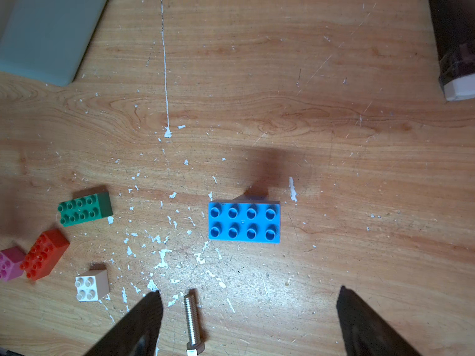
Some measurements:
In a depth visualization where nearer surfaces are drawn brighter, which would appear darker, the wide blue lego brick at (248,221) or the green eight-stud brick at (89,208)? the green eight-stud brick
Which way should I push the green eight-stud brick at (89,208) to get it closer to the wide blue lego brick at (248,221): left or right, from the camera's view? right
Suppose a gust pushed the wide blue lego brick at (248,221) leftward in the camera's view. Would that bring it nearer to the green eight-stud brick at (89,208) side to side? yes
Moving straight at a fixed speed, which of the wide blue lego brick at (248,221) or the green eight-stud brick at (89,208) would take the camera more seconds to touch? the green eight-stud brick
